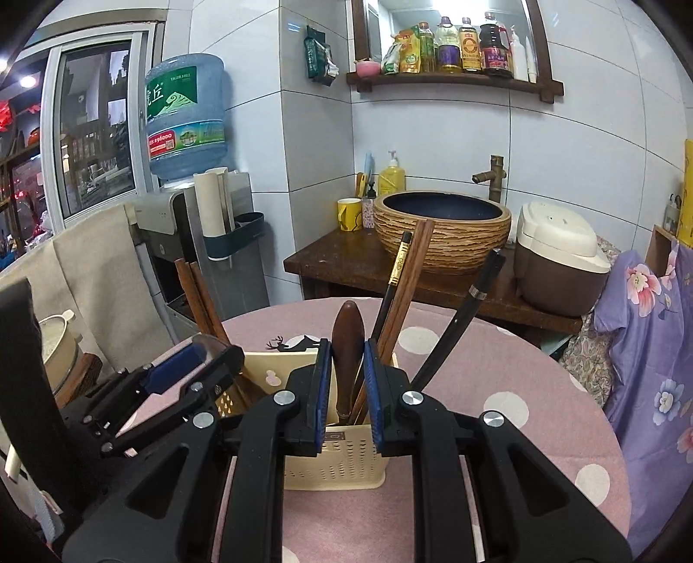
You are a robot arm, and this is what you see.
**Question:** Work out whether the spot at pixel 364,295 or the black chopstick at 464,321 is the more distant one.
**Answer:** the spot at pixel 364,295

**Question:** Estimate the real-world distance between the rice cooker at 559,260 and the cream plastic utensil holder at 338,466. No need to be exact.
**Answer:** about 19 in

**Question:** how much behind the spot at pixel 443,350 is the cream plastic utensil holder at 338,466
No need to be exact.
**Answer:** about 2 in

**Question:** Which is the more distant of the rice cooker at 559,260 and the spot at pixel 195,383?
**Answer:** the rice cooker at 559,260

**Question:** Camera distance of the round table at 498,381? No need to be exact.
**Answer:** about 13 in

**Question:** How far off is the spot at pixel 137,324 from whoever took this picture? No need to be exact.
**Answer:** about 30 in

